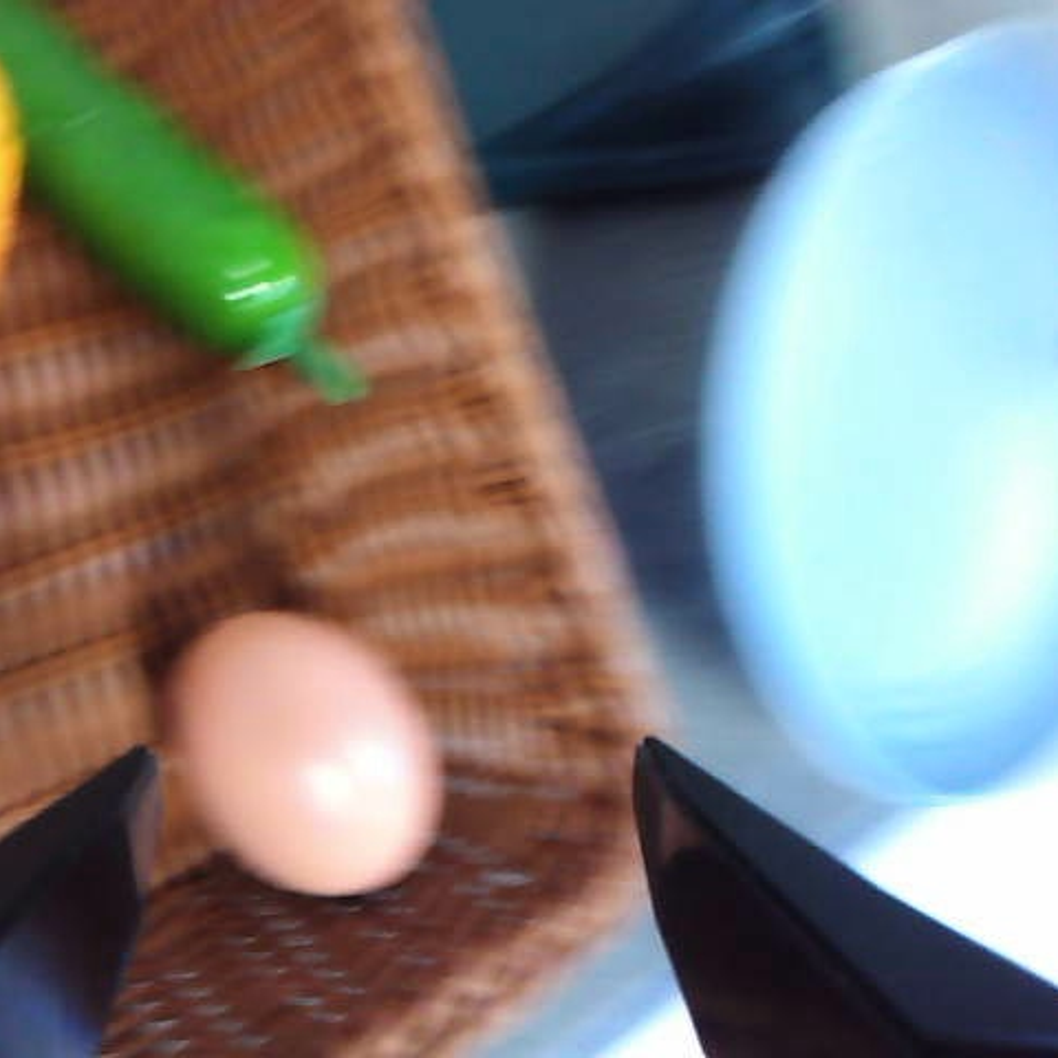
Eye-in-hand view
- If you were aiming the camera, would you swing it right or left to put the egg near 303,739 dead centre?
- Left
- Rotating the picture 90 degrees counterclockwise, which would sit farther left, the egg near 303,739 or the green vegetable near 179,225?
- The green vegetable
